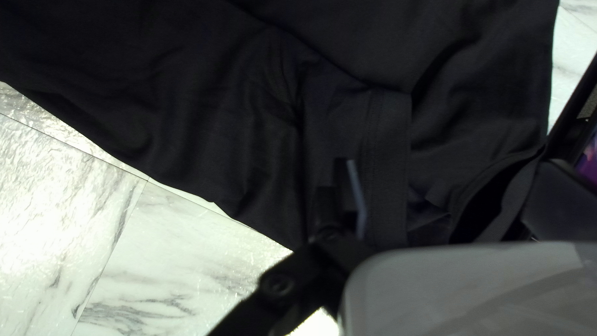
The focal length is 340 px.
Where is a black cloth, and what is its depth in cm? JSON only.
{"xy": [227, 92], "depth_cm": 25.9}
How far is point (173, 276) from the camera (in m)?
0.290
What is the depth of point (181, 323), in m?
0.298
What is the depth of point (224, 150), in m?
0.266
